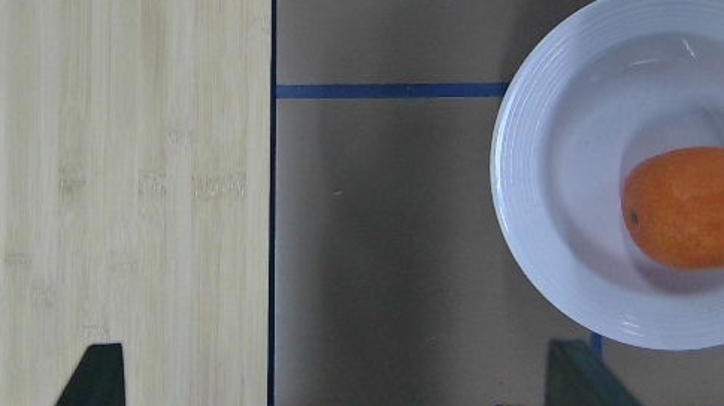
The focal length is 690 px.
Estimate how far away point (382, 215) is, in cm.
50.3
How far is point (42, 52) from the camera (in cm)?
48.9
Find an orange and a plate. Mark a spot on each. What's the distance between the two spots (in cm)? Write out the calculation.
Orange: pixel (684, 197), depth ≈ 45.1 cm
Plate: pixel (638, 78), depth ≈ 47.6 cm
Difference in the image plane ≈ 8.1 cm
Depth difference = 47.6 − 45.1 = 2.5 cm
Straight-line distance = √(difference in the image plane² + depth difference²) = √(8.1² + 2.5²) = 8.5 cm
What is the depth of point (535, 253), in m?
0.492
